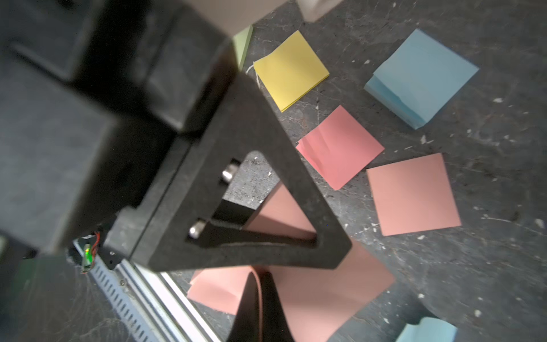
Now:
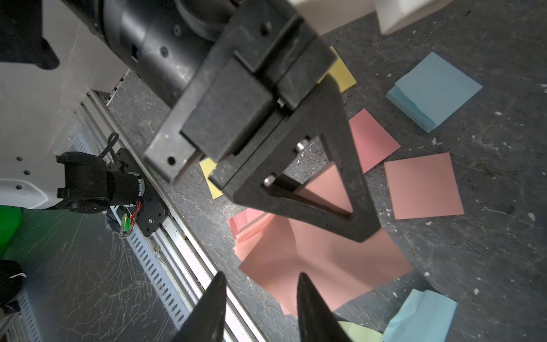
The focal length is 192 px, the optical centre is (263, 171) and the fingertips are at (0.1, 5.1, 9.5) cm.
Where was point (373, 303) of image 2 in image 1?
[362, 331]
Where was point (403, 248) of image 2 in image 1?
[392, 267]
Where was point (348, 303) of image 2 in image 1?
[335, 334]
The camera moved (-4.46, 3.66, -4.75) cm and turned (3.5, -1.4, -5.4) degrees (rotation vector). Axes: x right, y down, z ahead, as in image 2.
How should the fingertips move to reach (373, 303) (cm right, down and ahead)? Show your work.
Same point in image 1: (362, 331)
Lens distortion: small
Without the rotation = (362, 331) rotated by (-3.5, 1.4, 5.4) degrees = (357, 364)
Shift in y = 364 − 303 = 61 px
Pixels from centre = 364 − 171 = 193 px
Depth = (focal length × move down − pixels from centre × move ahead) ÷ shift = (192 × 3.66 − 193 × (-4.75)) ÷ 61 = (702.72 − (-916.75)) ÷ 61 = 1619.47 ÷ 61 = 26.5 cm
Right of the camera ≈ 15.2 cm
Down from the camera ≈ 17.0 cm
Offset = (right, down, depth) − fingertips = (15.2, 17.0, 26.5) − (0.1, 5.1, 9.5) = (15.1, 11.9, 17.0) cm
Between the fingers? no
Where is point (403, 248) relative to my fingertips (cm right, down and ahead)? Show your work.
Same point in image 1: (392, 267)
Lens distortion: small
Without the rotation = (392, 267) rotated by (-3.5, 1.4, 5.4) degrees = (393, 297)
Shift in y = 297 − 248 = 49 px
Pixels from centre = 297 − 171 = 126 px
Depth = (focal length × move down − pixels from centre × move ahead) ÷ shift = (192 × 3.66 − 126 × (-4.75)) ÷ 49 = (702.72 − (-598.5)) ÷ 49 = 1301.22 ÷ 49 = 26.6 cm
Right of the camera ≈ 19.5 cm
Down from the camera ≈ 9.9 cm
Offset = (right, down, depth) − fingertips = (19.5, 9.9, 26.6) − (0.1, 5.1, 9.5) = (19.4, 4.8, 17.1) cm
Between the fingers? no
